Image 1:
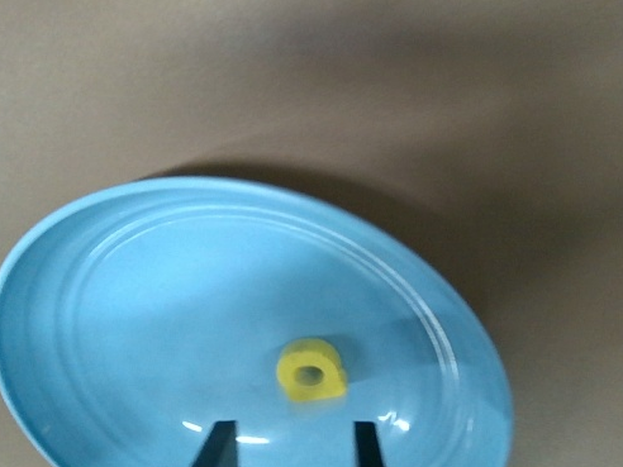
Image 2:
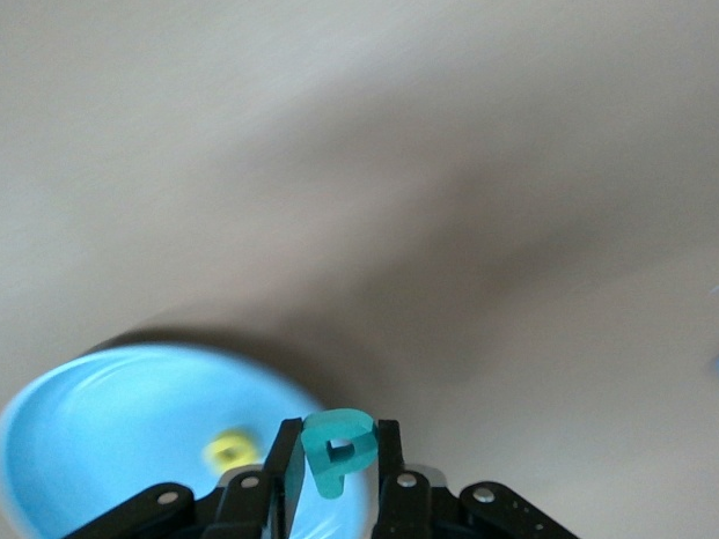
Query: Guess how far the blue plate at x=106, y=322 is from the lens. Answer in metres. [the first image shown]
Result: 0.194
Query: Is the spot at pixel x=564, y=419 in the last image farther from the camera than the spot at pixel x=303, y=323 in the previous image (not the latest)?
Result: yes
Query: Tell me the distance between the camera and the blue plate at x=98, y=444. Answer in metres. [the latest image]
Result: 0.257
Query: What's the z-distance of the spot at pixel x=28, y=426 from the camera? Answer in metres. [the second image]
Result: 0.236
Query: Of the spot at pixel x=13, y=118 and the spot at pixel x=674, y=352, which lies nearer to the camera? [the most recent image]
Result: spot at pixel x=13, y=118
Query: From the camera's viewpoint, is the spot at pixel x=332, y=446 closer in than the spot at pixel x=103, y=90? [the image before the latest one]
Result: no
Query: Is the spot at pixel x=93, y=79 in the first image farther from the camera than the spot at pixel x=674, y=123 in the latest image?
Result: no
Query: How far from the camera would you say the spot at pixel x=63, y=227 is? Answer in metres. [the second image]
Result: 0.216
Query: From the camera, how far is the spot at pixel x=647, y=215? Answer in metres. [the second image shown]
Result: 0.205
